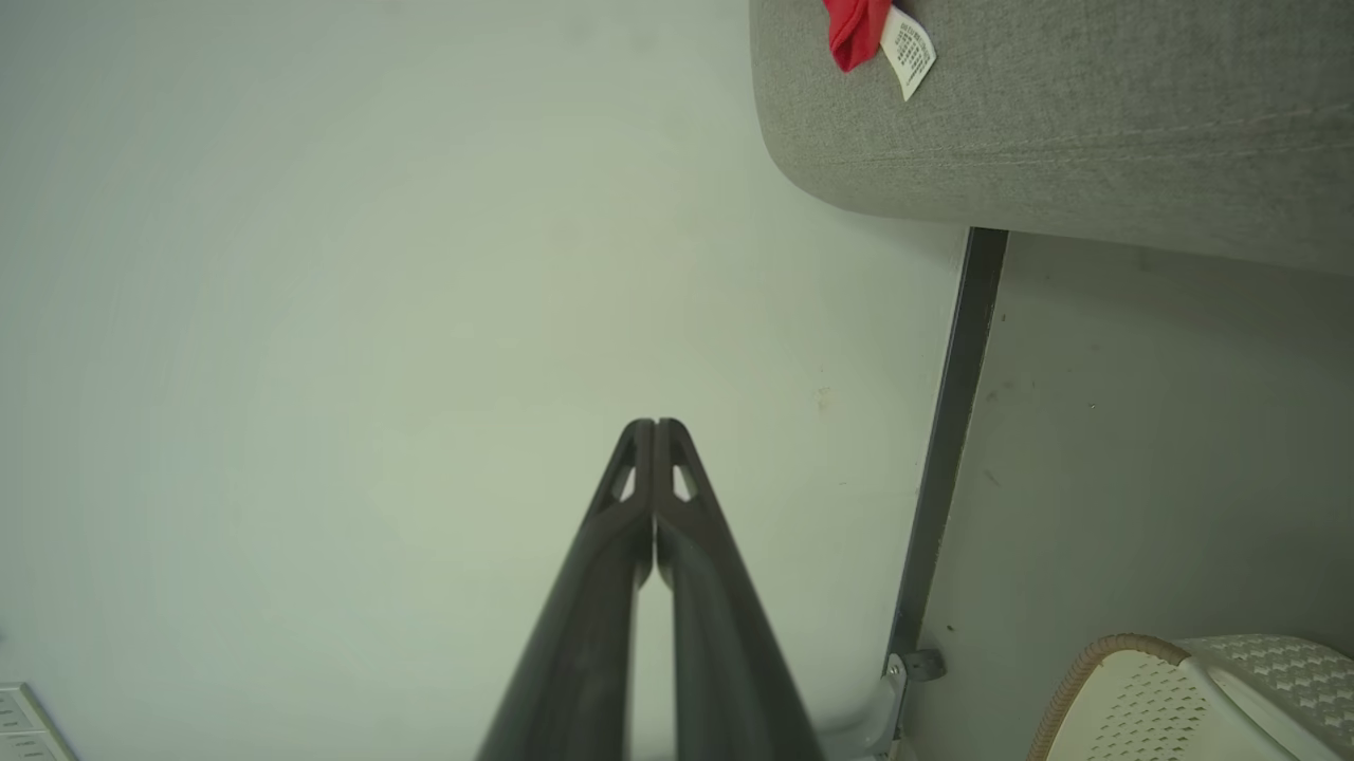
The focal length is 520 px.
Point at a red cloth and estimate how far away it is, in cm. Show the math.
Position in the image: (858, 51)
Edges: (828, 35), (881, 35)
Size in pixels = 881 - 828 = 53 px
Physical size: about 2.3 cm
Distance from the camera = focal length * physical size / size in pixels = 520 * 2.3 / 53 = 22.6 cm
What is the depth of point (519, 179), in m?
0.482
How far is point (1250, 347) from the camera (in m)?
0.355
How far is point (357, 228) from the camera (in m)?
0.474
